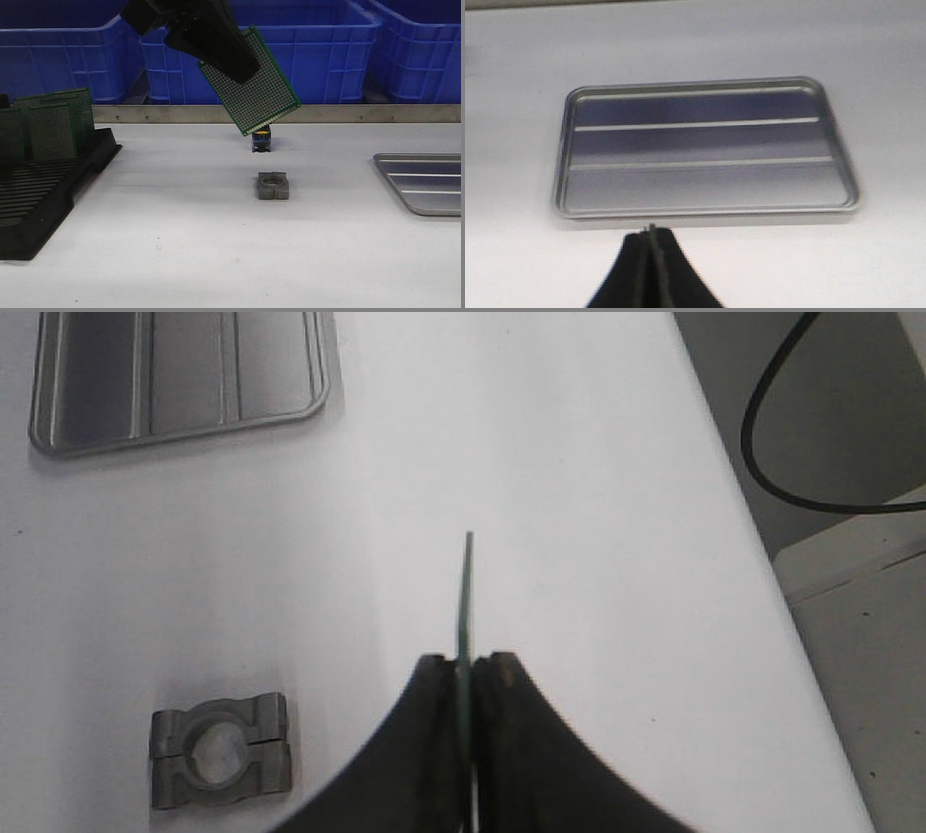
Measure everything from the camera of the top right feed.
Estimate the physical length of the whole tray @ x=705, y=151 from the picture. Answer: 0.234 m
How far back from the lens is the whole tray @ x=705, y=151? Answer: 0.381 m
